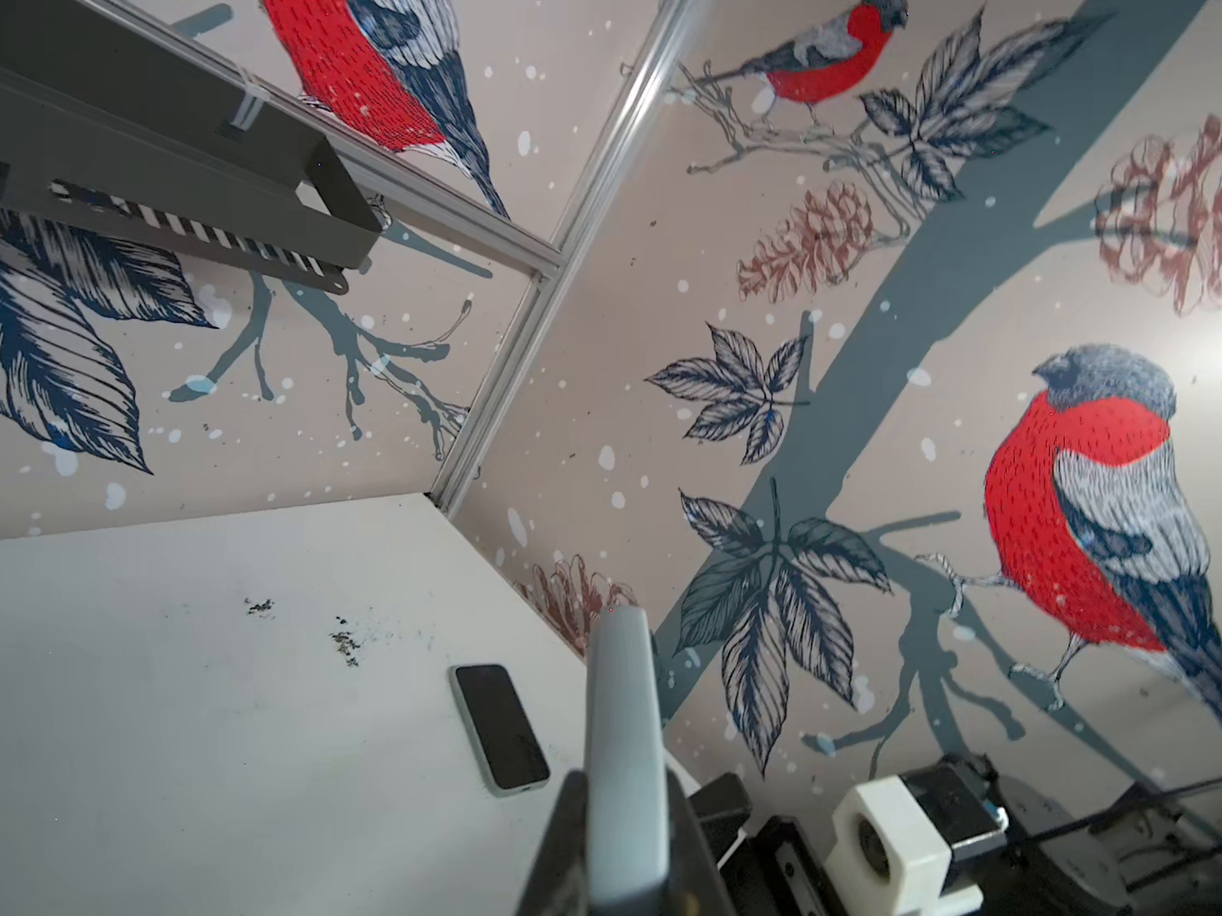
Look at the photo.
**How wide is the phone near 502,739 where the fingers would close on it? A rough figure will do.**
Approx. 7 cm

